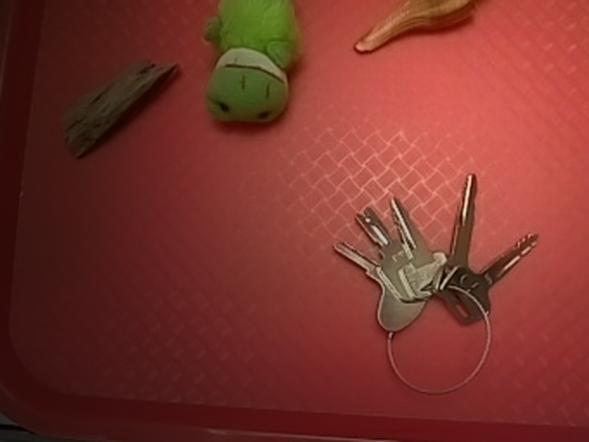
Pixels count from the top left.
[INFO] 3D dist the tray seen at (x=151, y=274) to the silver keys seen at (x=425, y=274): 13.1 cm
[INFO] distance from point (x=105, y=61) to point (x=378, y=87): 13.9 cm
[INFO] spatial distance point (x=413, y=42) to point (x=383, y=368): 16.1 cm
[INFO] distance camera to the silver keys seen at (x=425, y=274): 26.4 cm
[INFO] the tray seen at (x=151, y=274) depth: 28.0 cm
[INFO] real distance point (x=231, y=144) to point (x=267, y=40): 5.1 cm
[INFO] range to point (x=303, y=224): 27.9 cm
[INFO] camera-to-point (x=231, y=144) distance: 28.9 cm
